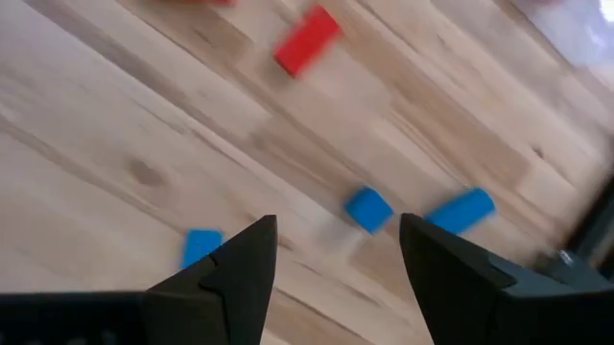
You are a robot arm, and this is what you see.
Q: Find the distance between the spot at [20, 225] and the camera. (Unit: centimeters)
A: 26.4 centimeters
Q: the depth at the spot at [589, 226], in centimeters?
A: 32.2 centimeters
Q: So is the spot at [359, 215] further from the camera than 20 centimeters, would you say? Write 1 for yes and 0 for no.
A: 1
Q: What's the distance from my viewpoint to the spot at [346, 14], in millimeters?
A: 288 millimeters
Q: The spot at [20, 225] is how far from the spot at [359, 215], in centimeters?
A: 29.6 centimeters
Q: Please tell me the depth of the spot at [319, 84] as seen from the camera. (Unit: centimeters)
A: 29.0 centimeters
